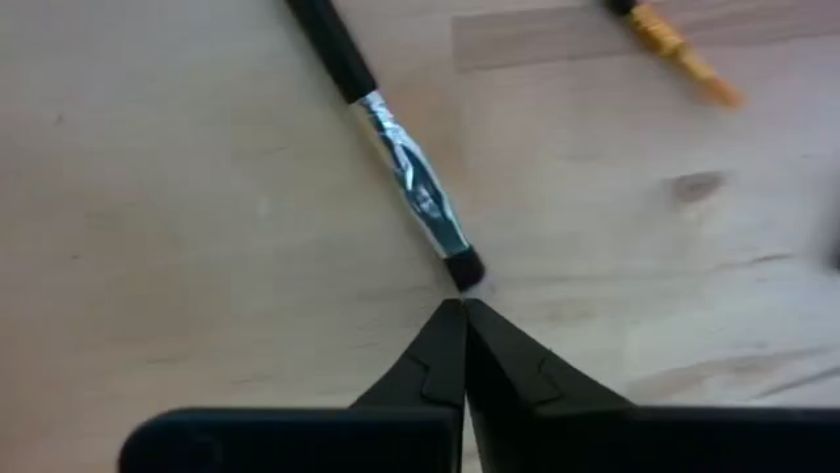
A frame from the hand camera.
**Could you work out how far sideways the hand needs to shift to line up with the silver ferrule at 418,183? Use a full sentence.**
Centering the tool tip on the silver ferrule at 418,183 calls for a sideways translation of 1.1 centimetres left.

